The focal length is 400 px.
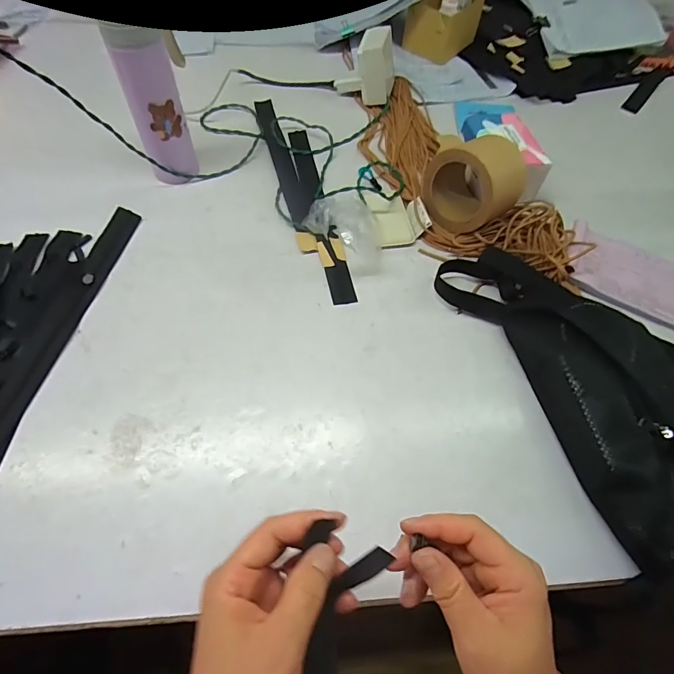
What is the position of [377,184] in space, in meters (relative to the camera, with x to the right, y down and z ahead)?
(0.060, -0.226, 0.598)

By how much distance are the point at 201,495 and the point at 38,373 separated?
222 millimetres

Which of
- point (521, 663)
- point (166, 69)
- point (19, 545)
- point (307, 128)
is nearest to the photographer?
point (521, 663)

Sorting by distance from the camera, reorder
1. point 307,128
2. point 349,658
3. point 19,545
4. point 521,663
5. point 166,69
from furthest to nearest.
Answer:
point 307,128 → point 166,69 → point 349,658 → point 19,545 → point 521,663

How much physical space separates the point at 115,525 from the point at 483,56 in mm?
969

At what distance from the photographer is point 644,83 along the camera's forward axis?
2.549 ft

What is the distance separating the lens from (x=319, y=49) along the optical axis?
78.9 cm

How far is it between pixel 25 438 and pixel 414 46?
2.939 feet

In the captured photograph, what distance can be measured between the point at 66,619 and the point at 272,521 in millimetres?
217

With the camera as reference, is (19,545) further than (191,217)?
No

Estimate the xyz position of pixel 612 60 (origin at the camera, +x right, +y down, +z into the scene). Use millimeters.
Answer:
(520, -522, 761)

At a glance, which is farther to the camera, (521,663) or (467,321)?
(467,321)

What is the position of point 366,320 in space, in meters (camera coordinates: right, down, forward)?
(0.035, -0.019, 0.476)

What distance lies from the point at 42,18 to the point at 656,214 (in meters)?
1.17

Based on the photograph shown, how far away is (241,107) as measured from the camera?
0.68 m

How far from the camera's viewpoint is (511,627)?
232mm

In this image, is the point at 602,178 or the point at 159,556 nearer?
the point at 159,556

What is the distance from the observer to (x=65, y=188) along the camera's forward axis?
22.36 inches

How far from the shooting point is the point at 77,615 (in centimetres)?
31.8

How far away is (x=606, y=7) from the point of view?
0.77 m

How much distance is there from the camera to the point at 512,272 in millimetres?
477

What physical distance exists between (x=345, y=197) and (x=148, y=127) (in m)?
0.27

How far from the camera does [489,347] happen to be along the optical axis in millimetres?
466
